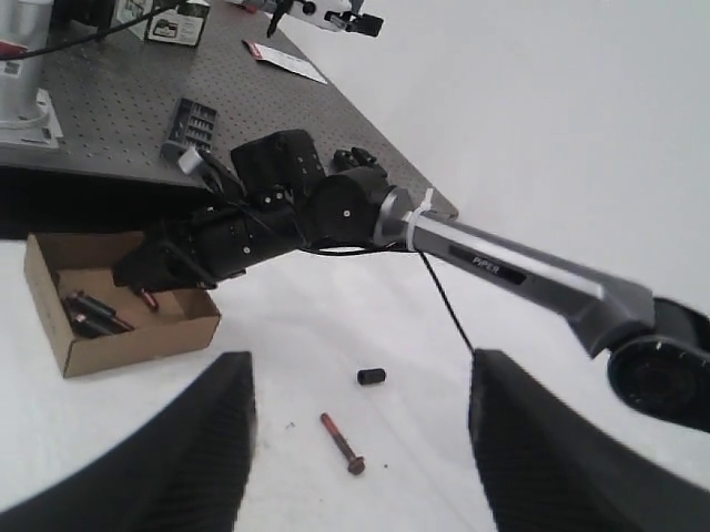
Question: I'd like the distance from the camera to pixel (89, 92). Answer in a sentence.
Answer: It's about 81.9 cm away.

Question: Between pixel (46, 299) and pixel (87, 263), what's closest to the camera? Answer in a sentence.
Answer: Pixel (46, 299) is closer to the camera.

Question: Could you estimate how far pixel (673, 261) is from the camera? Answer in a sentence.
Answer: That's 80.2 cm.

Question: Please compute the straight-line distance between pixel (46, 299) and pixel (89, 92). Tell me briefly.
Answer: Approximately 41.7 cm.

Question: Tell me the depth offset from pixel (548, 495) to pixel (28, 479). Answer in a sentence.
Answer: Pixel (28, 479) is farther by 34.0 cm.

